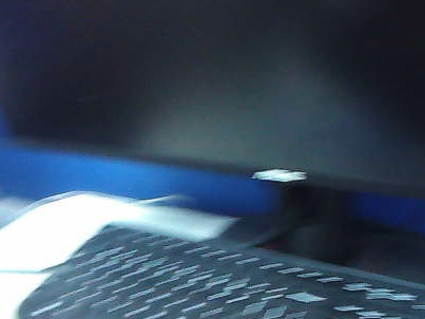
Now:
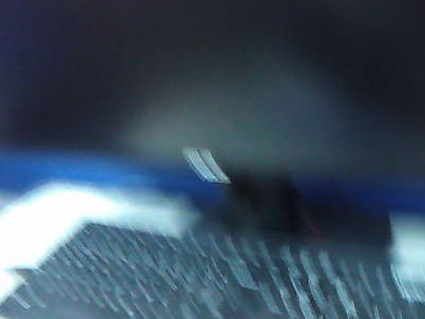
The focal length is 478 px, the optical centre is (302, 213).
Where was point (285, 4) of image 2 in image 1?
[424, 12]
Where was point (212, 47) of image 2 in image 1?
[325, 52]
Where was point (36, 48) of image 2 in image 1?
[111, 38]
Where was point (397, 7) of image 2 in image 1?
out of view
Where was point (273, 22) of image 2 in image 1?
[405, 30]
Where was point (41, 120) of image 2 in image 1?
[96, 118]
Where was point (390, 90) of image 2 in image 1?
out of view
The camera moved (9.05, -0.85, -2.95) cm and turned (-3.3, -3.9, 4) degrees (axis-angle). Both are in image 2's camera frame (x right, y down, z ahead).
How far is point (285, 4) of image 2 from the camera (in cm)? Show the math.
In image 1: (424, 12)
Lens distortion: small
Corrected for the turn = (424, 12) rotated by (3.3, 3.9, -4) degrees = (447, -35)
Shift in x = 447 - 285 = 162 px
Pixels from centre = 447 - 302 = 145 px
Depth = (focal length * move right - pixels from centre * move ahead) / shift = (478 * 9.05 - 145 * (-2.95)) / 162 = (4325.9 - (-427.75)) / 162 = 4753.65 / 162 = 29.3 cm
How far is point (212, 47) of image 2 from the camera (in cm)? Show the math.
In image 1: (325, 52)
Lens distortion: small
Corrected for the turn = (325, 52) rotated by (3.3, 3.9, -4) degrees = (346, 17)
Shift in x = 346 - 212 = 134 px
Pixels from centre = 346 - 302 = 44 px
Depth = (focal length * move right - pixels from centre * move ahead) / shift = (478 * 9.05 - 44 * (-2.95)) / 134 = (4325.9 - (-129.8)) / 134 = 4455.7 / 134 = 33.3 cm
